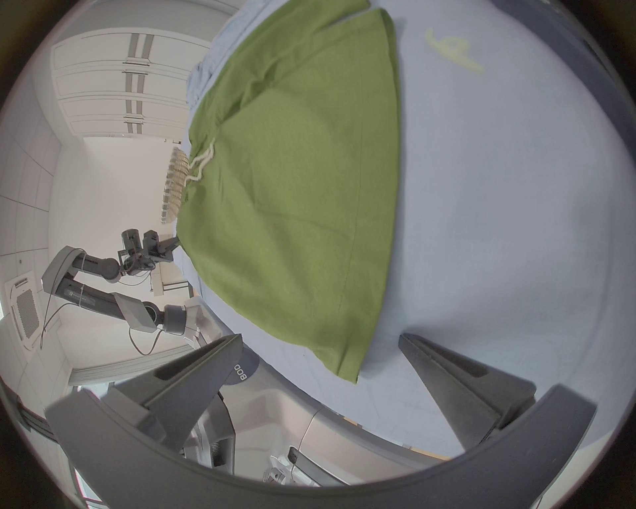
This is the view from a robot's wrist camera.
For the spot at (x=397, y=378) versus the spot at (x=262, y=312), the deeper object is the spot at (x=262, y=312).
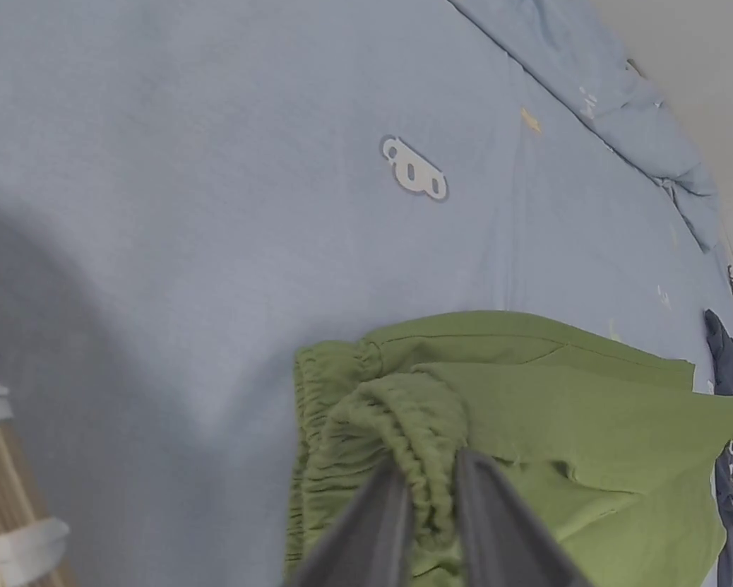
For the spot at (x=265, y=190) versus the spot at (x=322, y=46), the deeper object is the spot at (x=322, y=46).
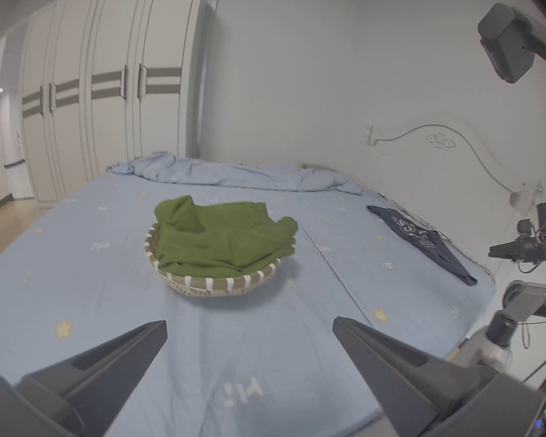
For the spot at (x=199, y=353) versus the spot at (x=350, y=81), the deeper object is the spot at (x=350, y=81).
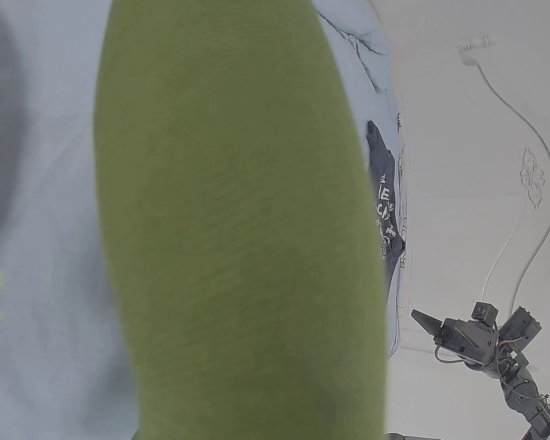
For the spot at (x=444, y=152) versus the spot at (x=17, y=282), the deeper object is the spot at (x=444, y=152).
